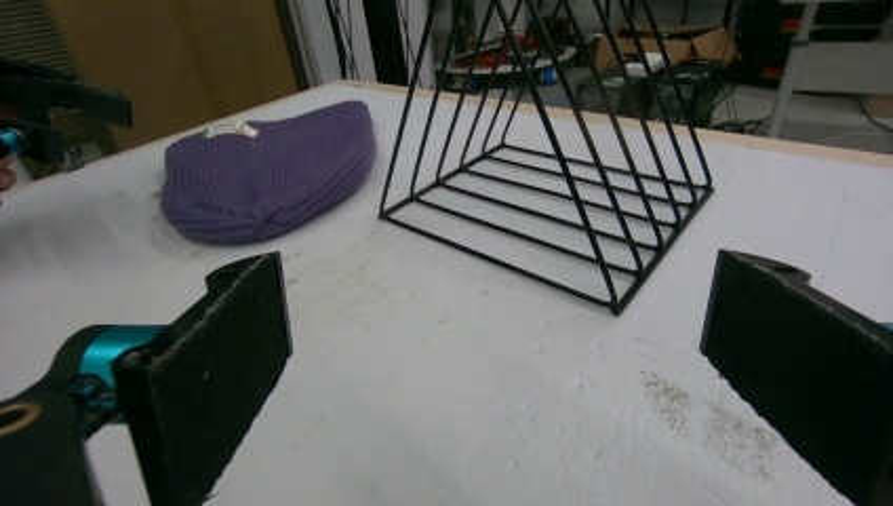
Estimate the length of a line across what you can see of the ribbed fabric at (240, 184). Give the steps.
Physical span ≈ 18.2 cm
Edge pixels: (160, 202), (374, 155)
Span in the image = √((374 − 160)² + (202 − 155)²) = 219 px
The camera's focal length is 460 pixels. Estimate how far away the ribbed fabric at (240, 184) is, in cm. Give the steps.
Distance from the camera = focal length × physical span ÷ span in the image = 460 × 18.2 ÷ 219 = 38.2 cm
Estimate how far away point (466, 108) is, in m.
0.560
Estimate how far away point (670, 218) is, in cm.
31.1
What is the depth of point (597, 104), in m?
1.575
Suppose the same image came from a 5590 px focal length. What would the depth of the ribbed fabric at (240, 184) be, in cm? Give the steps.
Distance from the camera = focal length × physical span ÷ span in the image = 5590 × 18.2 ÷ 219 = 464.6 cm
